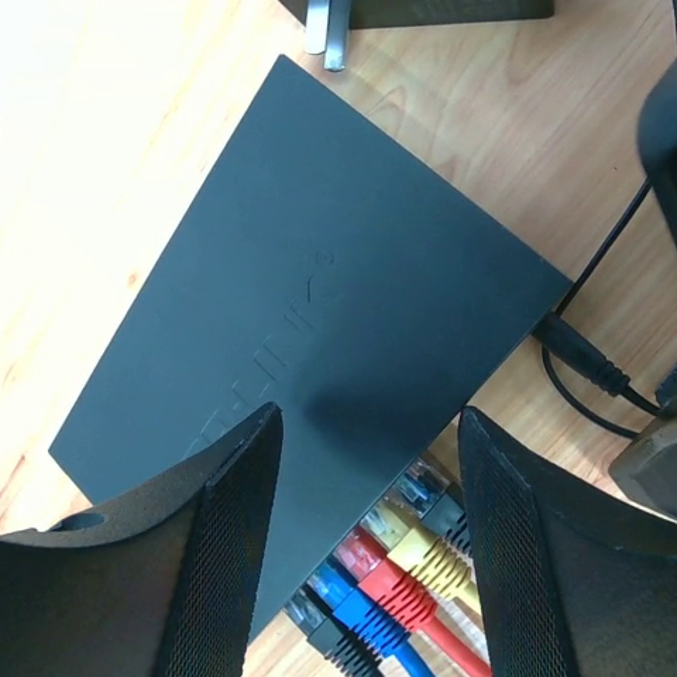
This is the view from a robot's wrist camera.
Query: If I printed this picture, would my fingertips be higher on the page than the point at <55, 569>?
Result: Yes.
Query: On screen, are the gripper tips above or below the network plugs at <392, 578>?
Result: In the photo, the gripper tips are above the network plugs at <392, 578>.
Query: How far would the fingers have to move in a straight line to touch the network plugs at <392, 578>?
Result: About 5.2 cm straight-line.
